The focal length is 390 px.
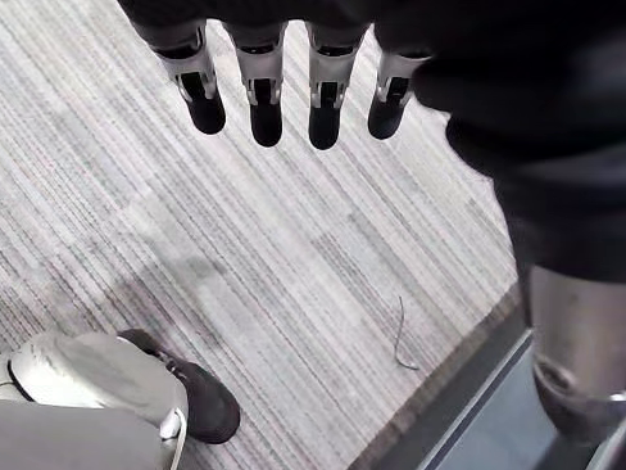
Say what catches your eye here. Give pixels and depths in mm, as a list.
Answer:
- floor (81,171): 538 mm

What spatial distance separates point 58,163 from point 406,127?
554 millimetres

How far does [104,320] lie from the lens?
50.4 cm

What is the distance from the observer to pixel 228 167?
1.960 feet

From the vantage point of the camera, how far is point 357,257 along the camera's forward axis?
622mm

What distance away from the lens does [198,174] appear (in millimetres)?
582

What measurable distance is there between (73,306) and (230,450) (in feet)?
0.895

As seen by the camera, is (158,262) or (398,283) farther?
(398,283)

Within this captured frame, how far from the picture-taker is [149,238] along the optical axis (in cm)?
54.3

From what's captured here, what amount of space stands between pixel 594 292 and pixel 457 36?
0.178 ft

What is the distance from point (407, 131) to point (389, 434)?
499 mm

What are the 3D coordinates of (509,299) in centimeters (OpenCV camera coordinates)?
(33.9, 11.1, 67.8)

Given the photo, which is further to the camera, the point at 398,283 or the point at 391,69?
the point at 398,283

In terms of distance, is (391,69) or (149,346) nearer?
(391,69)

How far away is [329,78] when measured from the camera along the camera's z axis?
0.148 m

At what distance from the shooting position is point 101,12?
1.957 feet

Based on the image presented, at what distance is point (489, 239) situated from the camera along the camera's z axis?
0.702 m

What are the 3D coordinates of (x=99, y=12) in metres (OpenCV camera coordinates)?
(-0.326, -0.340, 0.595)
